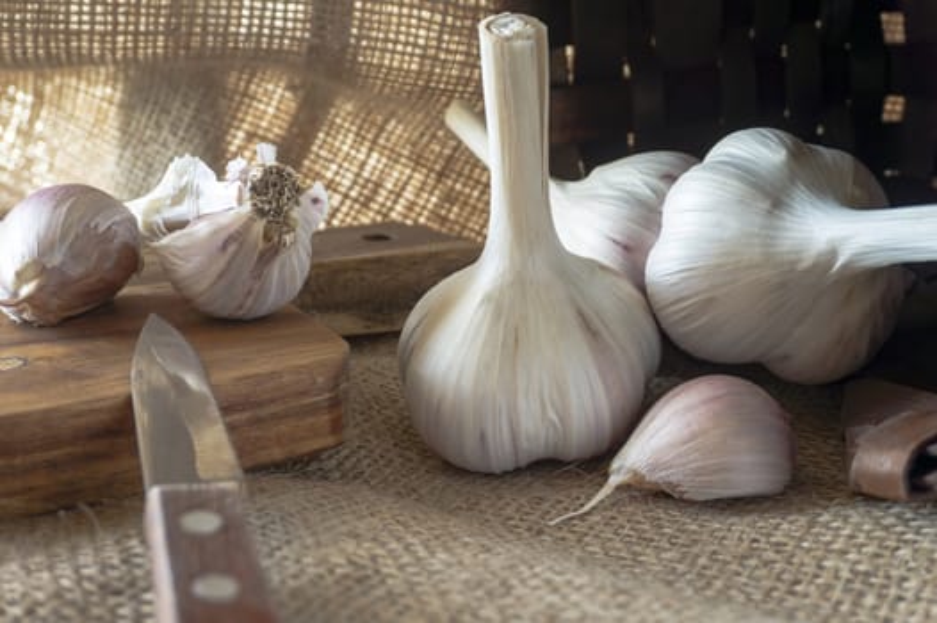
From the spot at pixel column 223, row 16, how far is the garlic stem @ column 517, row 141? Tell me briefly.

Approximately 19.5 cm.

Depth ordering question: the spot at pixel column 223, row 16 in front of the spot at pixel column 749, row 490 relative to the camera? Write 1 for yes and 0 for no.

0

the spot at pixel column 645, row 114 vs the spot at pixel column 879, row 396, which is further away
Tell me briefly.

The spot at pixel column 645, row 114, I'd say.

